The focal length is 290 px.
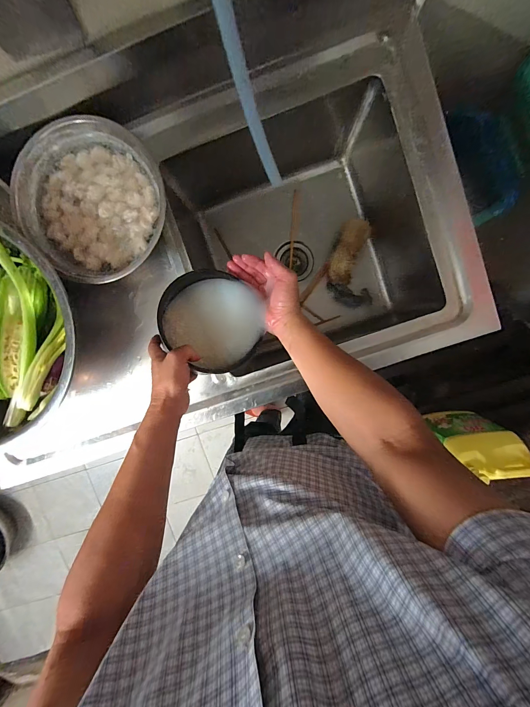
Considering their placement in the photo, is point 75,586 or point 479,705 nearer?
point 479,705

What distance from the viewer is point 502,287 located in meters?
1.229

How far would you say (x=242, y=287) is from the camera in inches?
19.74

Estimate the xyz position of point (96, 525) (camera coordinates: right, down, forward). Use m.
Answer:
(-0.194, 0.197, 0.334)

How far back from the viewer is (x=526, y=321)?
117.7 centimetres

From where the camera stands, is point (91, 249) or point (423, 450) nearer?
point (423, 450)

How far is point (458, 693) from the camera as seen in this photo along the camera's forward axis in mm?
149

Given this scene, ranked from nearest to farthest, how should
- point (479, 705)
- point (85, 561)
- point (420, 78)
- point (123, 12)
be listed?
point (479, 705)
point (85, 561)
point (123, 12)
point (420, 78)

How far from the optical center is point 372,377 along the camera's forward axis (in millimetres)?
386

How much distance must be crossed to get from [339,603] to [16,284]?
663 mm

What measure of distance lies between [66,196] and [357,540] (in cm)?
69.9

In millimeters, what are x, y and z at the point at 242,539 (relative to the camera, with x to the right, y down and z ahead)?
(-24, 195, 308)

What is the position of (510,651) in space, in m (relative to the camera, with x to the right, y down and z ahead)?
(0.122, 0.148, 0.148)

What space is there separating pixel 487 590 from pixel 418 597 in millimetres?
38

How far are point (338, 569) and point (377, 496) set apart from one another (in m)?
0.153

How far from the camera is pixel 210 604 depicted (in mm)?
268

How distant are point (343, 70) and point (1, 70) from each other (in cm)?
57.5

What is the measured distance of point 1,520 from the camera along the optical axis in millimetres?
1544

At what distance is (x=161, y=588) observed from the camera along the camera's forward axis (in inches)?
11.59

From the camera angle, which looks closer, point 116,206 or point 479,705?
point 479,705

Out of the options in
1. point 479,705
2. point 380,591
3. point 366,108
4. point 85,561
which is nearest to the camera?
point 479,705

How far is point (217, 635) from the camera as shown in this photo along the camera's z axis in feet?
0.779

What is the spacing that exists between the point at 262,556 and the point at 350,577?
9.3cm
